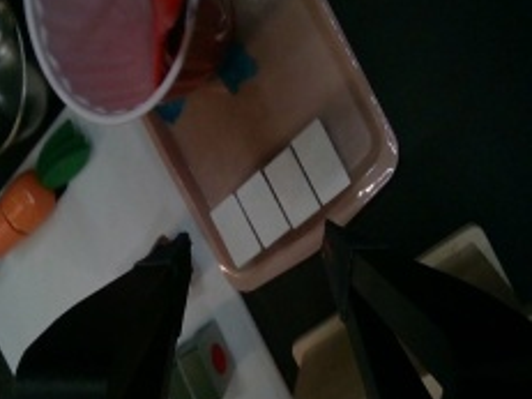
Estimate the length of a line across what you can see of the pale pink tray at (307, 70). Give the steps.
True span ≈ 15.5 cm
Edge pixels: (152, 137), (342, 37)
Span in pixels = √((342 - 152)² + (137 - 37)²) = 215 px
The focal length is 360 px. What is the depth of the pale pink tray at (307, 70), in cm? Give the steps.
Distance = focal length · true span / span in pixels = 360 · 15.5 / 215 = 26.0 cm
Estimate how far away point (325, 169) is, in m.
0.23
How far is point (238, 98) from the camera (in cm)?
27.8
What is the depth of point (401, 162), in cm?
25.1
